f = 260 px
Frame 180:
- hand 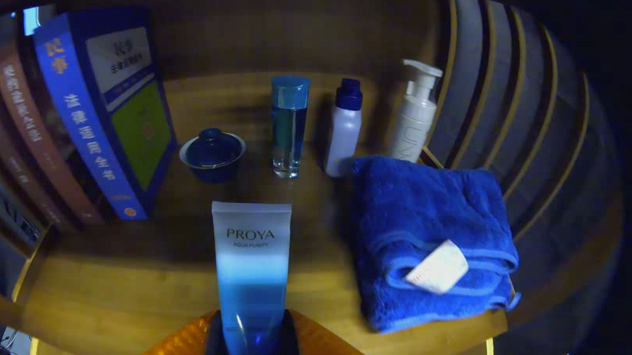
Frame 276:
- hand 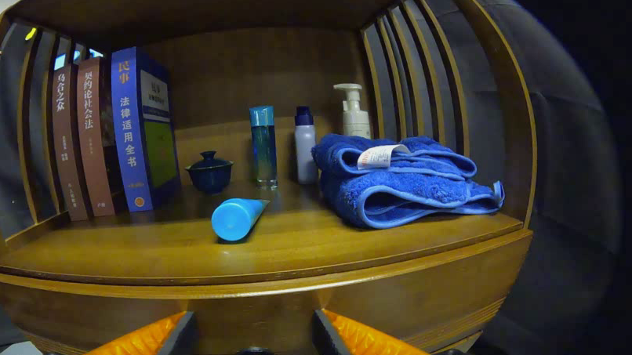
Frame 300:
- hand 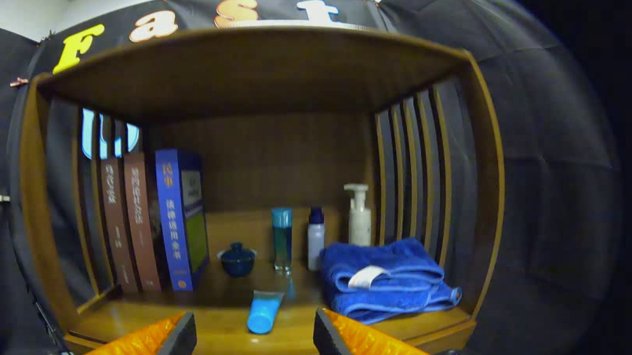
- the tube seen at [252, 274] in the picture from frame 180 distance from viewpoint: 10.5 cm
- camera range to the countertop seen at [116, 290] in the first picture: 13.2 cm
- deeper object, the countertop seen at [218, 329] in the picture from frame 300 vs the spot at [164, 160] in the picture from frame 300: the spot at [164, 160] in the picture from frame 300
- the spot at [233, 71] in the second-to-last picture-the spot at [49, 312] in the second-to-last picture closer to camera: the spot at [49, 312] in the second-to-last picture
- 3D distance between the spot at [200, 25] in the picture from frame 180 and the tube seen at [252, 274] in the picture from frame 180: 31.6 cm
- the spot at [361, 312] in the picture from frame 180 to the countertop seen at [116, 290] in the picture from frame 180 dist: 18.6 cm
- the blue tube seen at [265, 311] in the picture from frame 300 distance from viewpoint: 28.2 cm
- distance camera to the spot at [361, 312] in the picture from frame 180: 15.3 cm
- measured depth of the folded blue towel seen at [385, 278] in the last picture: 30.9 cm
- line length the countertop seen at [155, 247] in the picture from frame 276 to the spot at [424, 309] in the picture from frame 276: 21.4 cm
